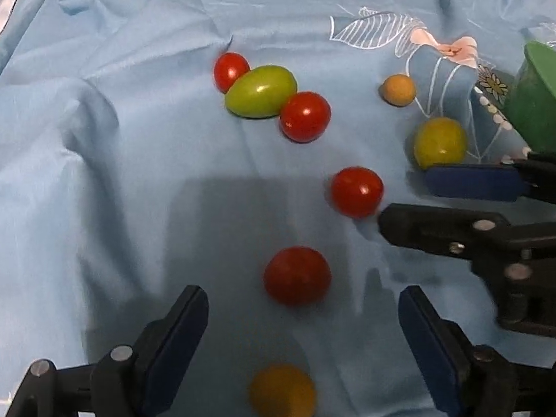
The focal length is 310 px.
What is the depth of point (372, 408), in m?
0.12
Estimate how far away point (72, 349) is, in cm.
9.2
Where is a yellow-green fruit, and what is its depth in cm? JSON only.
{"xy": [441, 141], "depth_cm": 17.6}
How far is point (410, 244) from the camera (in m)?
0.12
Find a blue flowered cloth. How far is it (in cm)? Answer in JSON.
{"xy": [78, 174], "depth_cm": 12.1}
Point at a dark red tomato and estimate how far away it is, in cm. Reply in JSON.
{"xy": [305, 114], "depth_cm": 17.3}
